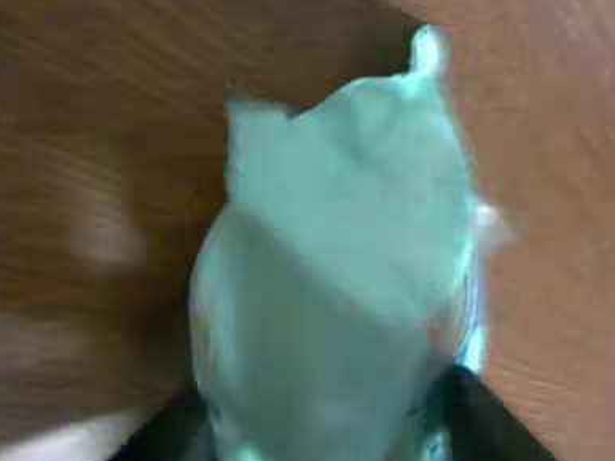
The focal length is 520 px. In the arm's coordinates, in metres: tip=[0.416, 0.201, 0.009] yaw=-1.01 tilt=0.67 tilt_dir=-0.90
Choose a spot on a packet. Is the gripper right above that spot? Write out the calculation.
Packet: at (341, 273)
Going straight down, the gripper lands at: (319, 397)
Offset right in the image: about 0.000 m
Offset up in the image: about 0.027 m
Image right, in the arm's axes = (cos(yaw), sin(yaw)) = (cos(-1.01), sin(-1.01)) = (0.532, -0.847)
Image up, in the arm's axes = (-sin(yaw), cos(yaw)) = (0.847, 0.532)
Move = offset right * image right + offset up * image up = 0.000 * (0.532, -0.847) + 0.027 * (0.847, 0.532) = (0.023, 0.014) m
Goal = tip + move = (0.416, 0.201) + (0.023, 0.014) = (0.439, 0.215) m
Length of the move = sqrt(0.023^2 + 0.014^2) = 0.027 m
Lined up (within 0.02 m)? 0.027 >= 0.02, so no
